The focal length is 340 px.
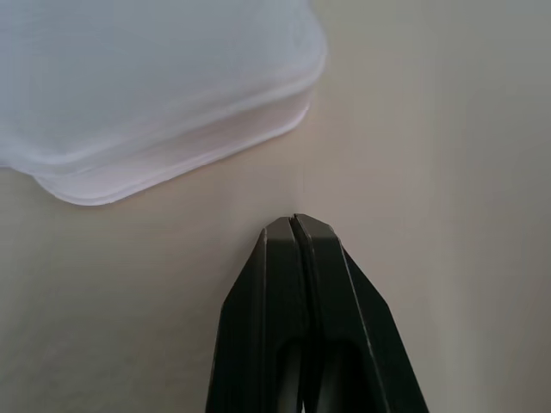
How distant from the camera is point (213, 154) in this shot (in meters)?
0.099

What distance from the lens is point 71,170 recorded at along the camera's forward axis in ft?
0.255

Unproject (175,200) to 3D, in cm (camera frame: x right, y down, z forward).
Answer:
(-2.7, -0.2, 9.8)

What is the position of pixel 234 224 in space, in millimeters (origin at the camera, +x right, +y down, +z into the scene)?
(-10, 5, 98)

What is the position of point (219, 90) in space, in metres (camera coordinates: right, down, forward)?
(-0.013, -0.030, 0.088)

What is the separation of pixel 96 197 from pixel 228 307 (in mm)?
54

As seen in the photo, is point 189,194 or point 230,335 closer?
point 230,335

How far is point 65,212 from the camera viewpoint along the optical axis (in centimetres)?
9.4

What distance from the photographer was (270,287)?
0.062 m

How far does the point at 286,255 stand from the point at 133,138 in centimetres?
4.5

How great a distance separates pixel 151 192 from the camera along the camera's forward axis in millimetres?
96

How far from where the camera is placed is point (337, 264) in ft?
0.220

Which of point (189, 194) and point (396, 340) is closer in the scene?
point (396, 340)

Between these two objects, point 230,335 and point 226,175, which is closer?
point 230,335

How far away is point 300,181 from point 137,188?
4.7 cm

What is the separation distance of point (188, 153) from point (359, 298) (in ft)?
0.193

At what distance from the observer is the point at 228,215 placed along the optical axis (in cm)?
10.0

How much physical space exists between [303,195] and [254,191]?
0.015 metres

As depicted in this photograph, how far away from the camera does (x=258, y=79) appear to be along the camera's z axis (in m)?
0.090

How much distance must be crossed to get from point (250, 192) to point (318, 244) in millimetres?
38

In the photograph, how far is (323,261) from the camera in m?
0.067
